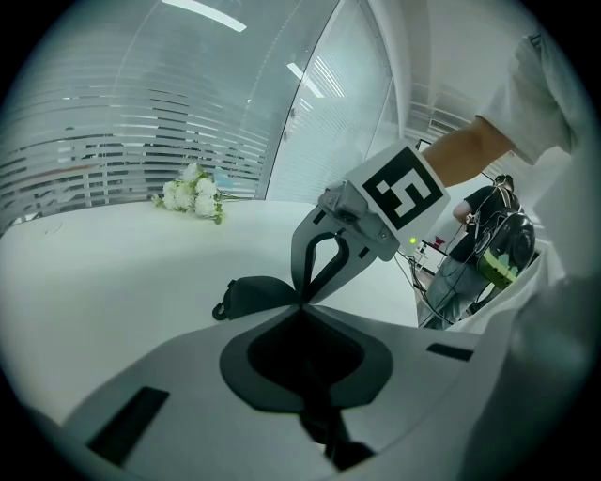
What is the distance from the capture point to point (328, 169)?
2.724 feet

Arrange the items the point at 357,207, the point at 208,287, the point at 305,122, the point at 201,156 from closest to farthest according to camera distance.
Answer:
1. the point at 357,207
2. the point at 208,287
3. the point at 201,156
4. the point at 305,122

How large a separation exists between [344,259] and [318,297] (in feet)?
0.18

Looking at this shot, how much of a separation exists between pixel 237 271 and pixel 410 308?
347 mm

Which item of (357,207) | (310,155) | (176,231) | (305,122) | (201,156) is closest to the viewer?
(357,207)

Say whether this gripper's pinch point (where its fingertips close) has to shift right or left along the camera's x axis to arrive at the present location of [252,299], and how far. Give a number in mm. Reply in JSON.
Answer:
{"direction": "left", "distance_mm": 53}

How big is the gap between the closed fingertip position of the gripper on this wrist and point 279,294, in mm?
34

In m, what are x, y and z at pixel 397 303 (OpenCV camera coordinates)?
(0.202, 0.134, 0.244)

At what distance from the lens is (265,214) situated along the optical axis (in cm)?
42.1

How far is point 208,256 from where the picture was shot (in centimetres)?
19.3

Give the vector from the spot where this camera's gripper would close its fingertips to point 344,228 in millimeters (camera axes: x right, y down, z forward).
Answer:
(40, -65, 41)

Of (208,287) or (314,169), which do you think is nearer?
(208,287)

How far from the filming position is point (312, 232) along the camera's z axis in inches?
6.18

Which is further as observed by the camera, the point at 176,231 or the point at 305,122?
the point at 305,122

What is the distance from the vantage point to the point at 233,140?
1.169 ft

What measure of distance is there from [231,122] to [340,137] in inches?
27.02

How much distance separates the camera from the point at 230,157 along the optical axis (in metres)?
0.38

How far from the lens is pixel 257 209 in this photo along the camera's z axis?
434mm

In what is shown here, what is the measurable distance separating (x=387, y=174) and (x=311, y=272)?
0.13 meters

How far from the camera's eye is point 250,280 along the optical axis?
140 mm

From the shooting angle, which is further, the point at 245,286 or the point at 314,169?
the point at 314,169

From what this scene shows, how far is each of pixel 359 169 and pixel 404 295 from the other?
1.065ft

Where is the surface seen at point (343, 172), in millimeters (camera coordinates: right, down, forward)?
(333, -519, 1012)

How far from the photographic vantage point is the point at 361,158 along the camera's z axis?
116.1cm

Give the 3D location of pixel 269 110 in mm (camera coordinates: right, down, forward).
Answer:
(-102, -438, 377)

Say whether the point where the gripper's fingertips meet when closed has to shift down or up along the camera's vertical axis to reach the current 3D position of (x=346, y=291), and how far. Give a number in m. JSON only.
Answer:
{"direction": "down", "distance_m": 0.039}

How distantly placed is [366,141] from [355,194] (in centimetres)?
140.9
